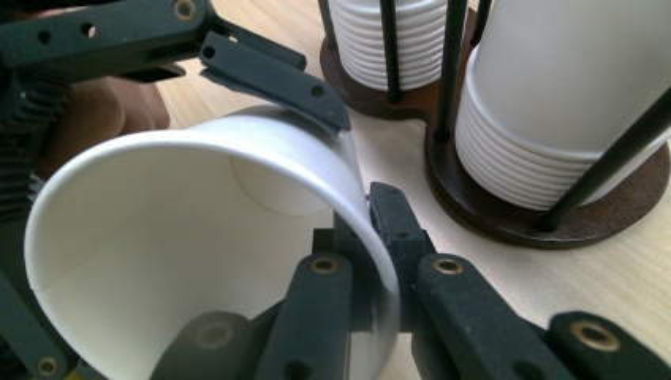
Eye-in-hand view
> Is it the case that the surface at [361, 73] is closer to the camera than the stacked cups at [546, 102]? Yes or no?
no
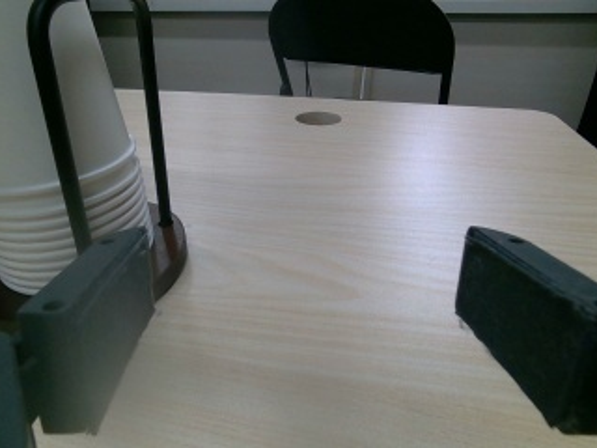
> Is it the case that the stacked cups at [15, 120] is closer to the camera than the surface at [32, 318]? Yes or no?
no
